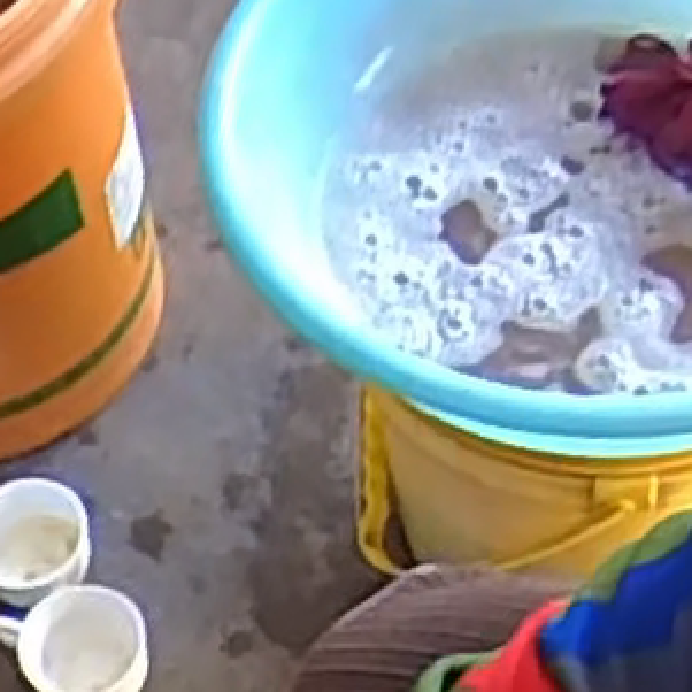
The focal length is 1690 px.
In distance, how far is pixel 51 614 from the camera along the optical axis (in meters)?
0.98

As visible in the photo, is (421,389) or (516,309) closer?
(421,389)

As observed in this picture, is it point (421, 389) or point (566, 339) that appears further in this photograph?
point (566, 339)

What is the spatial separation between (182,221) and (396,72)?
1.099 feet

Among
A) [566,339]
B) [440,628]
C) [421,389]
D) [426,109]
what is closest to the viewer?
[440,628]

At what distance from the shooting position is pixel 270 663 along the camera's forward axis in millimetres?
994

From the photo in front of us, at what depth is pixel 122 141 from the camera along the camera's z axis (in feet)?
3.26

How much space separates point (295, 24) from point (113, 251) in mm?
255

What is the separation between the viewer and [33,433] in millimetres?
1091

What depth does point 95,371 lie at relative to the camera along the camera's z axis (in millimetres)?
1077

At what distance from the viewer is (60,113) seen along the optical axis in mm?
913

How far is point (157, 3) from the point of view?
1304 millimetres

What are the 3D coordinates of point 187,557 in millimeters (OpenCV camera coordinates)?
(-97, 130, 1037)

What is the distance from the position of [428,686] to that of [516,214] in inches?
16.85

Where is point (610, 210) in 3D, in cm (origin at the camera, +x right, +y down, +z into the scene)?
(12.8, -6.5, 82.1)

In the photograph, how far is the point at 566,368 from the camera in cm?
76.5

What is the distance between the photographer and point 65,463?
1089 millimetres

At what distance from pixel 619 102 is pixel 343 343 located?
0.24 m

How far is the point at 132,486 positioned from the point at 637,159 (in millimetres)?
407

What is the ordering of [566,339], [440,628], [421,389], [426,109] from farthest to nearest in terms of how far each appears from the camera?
[426,109] > [566,339] > [421,389] > [440,628]

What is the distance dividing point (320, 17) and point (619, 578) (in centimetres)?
50.3

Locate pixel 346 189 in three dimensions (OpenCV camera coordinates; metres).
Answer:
(0.000, -0.077, 0.839)
